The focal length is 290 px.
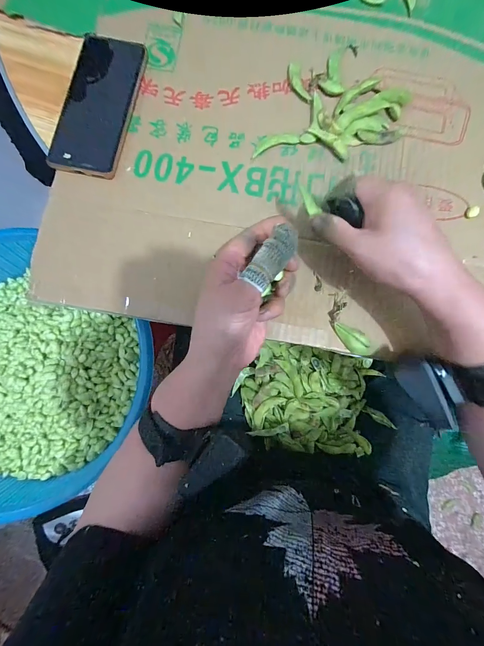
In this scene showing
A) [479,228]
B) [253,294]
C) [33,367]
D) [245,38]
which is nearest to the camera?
[253,294]

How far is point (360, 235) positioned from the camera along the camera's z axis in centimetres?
22.5

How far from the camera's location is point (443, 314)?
213mm

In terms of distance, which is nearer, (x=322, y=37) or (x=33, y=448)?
(x=322, y=37)

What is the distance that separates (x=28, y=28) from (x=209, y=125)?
258 millimetres

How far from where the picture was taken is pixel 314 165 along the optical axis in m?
0.327

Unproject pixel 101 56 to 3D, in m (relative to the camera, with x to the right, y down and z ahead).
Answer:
(-0.162, -0.308, 0.330)

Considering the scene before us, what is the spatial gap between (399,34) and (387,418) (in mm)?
524

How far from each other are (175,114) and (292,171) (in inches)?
6.02

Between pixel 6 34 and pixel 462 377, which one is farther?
pixel 6 34

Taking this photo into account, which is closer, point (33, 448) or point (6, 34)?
point (6, 34)

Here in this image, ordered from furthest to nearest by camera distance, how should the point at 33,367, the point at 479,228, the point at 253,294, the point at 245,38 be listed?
the point at 33,367 → the point at 245,38 → the point at 479,228 → the point at 253,294

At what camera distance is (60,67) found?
13.66 inches

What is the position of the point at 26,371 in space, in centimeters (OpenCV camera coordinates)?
(-30.1, 6.8, 39.9)

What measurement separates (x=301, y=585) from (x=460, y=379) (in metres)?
0.193

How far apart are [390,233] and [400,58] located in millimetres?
285

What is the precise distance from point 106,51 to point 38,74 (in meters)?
0.088

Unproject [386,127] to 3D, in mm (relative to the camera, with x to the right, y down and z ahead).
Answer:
(163, -222, 324)

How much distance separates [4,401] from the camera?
42.1 cm

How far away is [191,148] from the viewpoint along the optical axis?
1.075 feet

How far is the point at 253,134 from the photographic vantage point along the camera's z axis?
0.329m

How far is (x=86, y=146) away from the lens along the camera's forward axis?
316 mm

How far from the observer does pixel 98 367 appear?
42.9 centimetres
